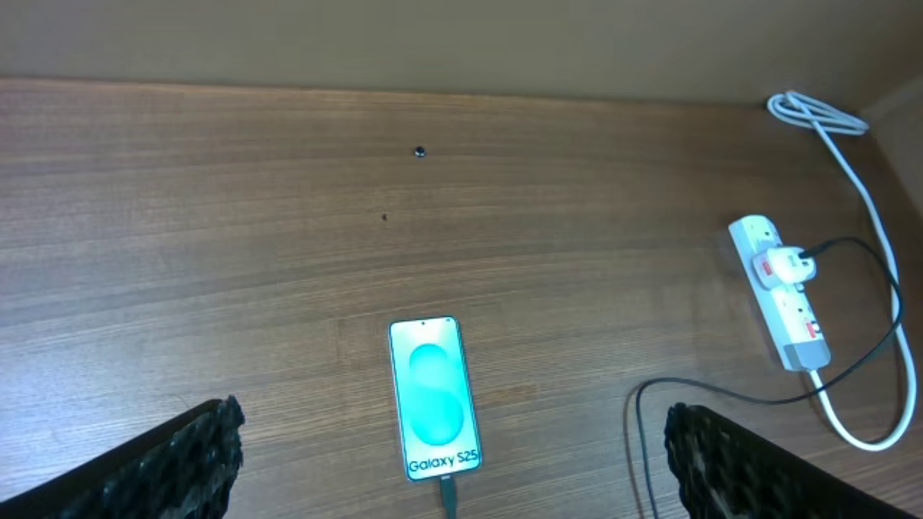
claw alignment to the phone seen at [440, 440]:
Left: 2.0 centimeters, then down: 26.2 centimeters
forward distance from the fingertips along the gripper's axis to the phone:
23.9 centimeters
